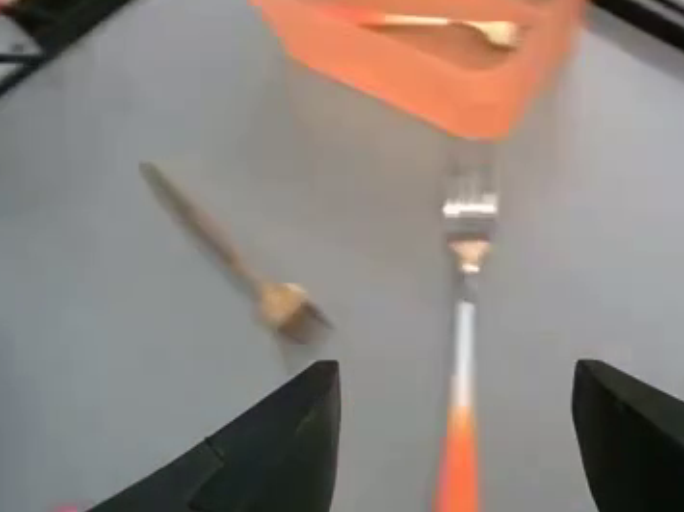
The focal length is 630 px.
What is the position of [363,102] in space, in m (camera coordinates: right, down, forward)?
(0.015, -0.096, 0.401)

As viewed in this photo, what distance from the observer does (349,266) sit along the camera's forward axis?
34.9cm

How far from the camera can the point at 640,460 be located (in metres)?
0.079

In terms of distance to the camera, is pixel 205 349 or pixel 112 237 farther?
pixel 112 237

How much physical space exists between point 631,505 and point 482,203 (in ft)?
0.905

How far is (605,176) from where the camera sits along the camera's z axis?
33.5 cm

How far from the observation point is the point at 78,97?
462mm

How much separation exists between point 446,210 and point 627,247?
0.326ft

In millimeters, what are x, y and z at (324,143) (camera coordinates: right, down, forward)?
(-9, -69, 393)

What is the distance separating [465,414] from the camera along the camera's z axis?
29.2 centimetres

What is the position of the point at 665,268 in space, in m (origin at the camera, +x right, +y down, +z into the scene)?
(0.165, 0.006, 0.303)

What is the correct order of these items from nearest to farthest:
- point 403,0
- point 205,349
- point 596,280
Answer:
point 596,280 → point 205,349 → point 403,0

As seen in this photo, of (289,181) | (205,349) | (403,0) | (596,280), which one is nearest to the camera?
(596,280)

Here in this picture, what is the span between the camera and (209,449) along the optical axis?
0.240ft

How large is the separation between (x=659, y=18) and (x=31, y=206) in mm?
409

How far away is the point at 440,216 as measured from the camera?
0.350m

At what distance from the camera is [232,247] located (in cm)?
37.3

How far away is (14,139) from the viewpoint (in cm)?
45.7

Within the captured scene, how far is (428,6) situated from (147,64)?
20.0 cm

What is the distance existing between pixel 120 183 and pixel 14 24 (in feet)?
0.545

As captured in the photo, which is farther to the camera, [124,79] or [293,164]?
[124,79]

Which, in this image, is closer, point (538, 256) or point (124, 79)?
point (538, 256)

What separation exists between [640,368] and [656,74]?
7.25 inches
